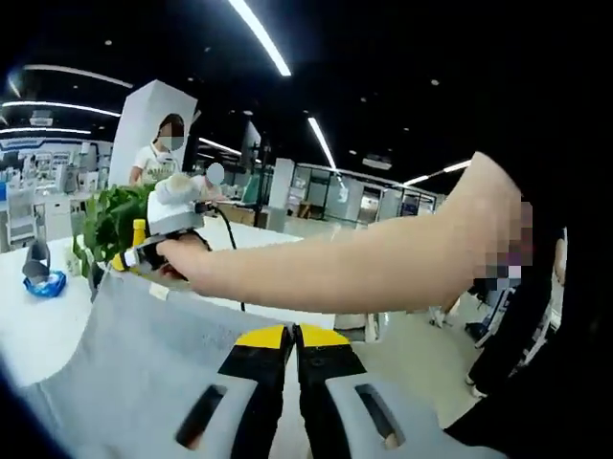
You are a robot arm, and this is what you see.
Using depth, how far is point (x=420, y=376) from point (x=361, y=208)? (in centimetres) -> 436.4 cm
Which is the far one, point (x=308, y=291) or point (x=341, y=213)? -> point (x=341, y=213)
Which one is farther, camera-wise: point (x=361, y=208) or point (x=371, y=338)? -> point (x=361, y=208)
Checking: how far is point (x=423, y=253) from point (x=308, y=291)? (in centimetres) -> 10.0 cm
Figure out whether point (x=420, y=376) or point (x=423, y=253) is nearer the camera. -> point (x=423, y=253)
